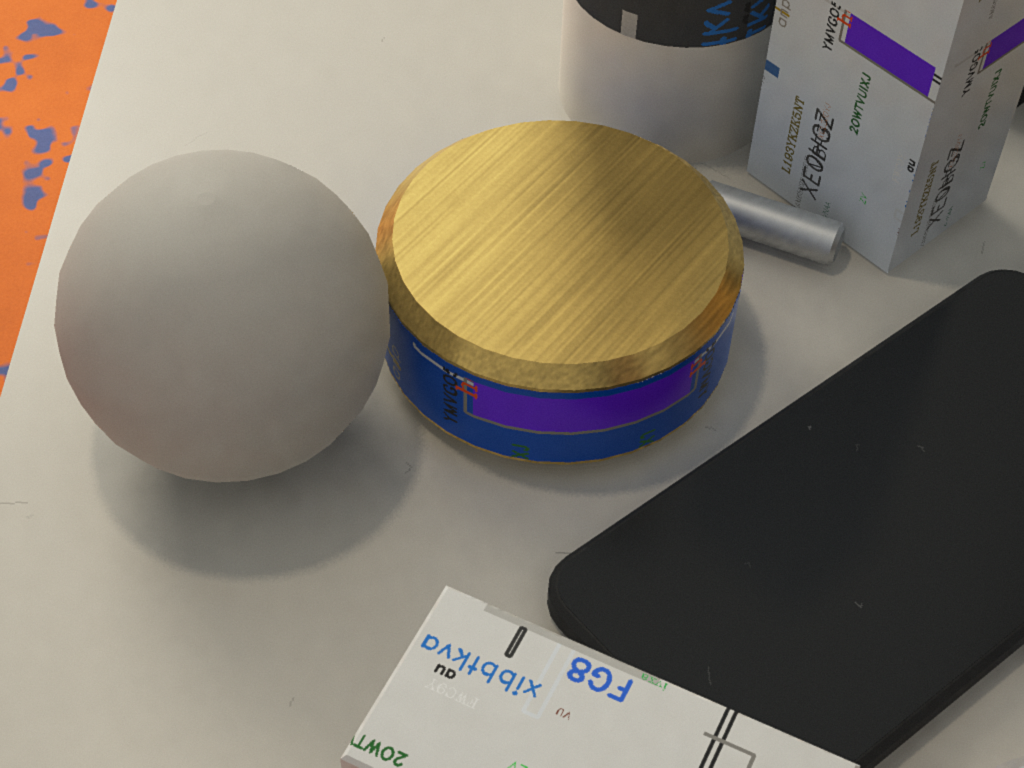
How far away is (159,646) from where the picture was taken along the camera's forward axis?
0.36m

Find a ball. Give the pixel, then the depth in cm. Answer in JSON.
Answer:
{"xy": [222, 316], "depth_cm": 33.9}

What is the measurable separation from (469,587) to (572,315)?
0.209ft

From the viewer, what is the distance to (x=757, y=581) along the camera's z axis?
1.205 feet

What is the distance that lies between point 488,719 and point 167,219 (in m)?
0.12

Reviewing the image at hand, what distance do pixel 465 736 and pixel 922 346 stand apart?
173 millimetres

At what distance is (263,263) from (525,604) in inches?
3.69

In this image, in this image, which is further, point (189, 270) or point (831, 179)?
point (831, 179)

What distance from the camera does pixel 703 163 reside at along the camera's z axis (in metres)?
0.46

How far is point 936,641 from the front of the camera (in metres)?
0.36

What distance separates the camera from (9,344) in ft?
1.36

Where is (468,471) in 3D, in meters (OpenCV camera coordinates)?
(-0.010, 0.020, 0.394)

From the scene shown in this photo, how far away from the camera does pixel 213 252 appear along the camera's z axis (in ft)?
1.12

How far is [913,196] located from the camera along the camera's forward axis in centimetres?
41.6

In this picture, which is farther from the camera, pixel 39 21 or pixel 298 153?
pixel 39 21

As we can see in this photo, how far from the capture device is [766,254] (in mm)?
439

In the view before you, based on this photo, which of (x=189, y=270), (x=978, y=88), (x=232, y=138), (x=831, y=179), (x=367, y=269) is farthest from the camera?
(x=232, y=138)

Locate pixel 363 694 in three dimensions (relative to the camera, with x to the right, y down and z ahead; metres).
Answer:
(-0.031, 0.065, 0.358)
